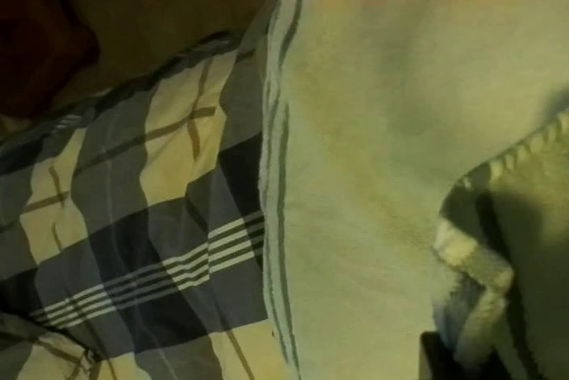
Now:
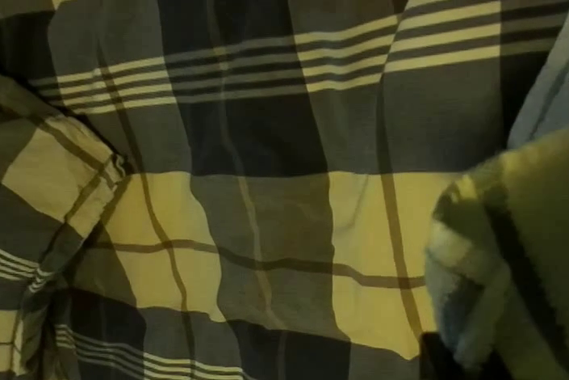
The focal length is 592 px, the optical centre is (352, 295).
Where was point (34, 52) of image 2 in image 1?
[29, 295]
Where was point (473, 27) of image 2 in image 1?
[239, 244]
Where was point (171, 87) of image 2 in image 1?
[110, 301]
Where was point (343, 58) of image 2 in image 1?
[190, 268]
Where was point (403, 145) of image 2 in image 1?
[229, 312]
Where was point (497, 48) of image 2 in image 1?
[252, 252]
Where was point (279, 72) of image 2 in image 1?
[162, 282]
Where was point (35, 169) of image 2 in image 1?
[36, 372]
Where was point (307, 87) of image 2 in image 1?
[178, 287]
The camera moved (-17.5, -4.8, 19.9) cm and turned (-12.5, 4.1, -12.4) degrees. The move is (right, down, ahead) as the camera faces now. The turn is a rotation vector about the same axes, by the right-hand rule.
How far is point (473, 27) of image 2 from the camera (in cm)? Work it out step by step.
Match in image 1: (239, 244)
Lens distortion: small
With the camera's turn undone = (239, 244) rotated by (12.5, -4.1, 12.4) degrees = (217, 78)
Disparity in x = 217 - 473 = -256 px
Pixels from centre = 217 - 352 = -135 px
Depth = (focal length * move right - pixels from centre * move ahead) / disparity = (592 * (-17.5) - (-135) * 19.9) / (-256) = (-10360 - (-2686.5)) / (-256) = -7673.5 / (-256) = 30.0 cm
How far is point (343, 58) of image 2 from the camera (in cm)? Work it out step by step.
Match in image 1: (190, 268)
Lens distortion: small
With the camera's turn undone = (190, 268) rotated by (12.5, -4.1, 12.4) degrees = (161, 92)
Disparity in x = 161 - 343 = -182 px
Pixels from centre = 161 - 352 = -191 px
Depth = (focal length * move right - pixels from centre * move ahead) / disparity = (592 * (-17.5) - (-191) * 19.9) / (-182) = (-10360 - (-3800.9)) / (-182) = -6559.1 / (-182) = 36.0 cm
